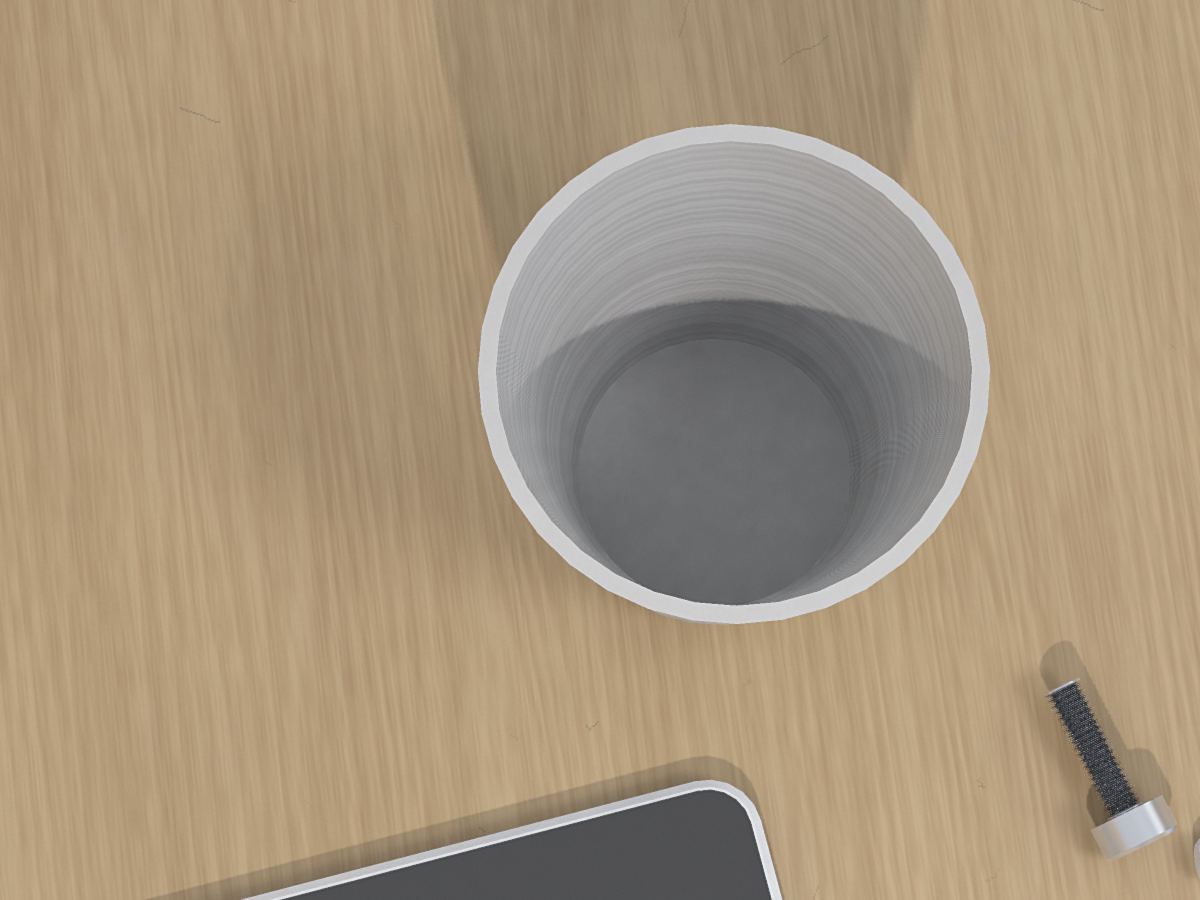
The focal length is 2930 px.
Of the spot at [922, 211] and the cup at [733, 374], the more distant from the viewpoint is the cup at [733, 374].
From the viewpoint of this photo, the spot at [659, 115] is 59.8 centimetres away.
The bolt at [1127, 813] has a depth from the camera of 55.5 centimetres.
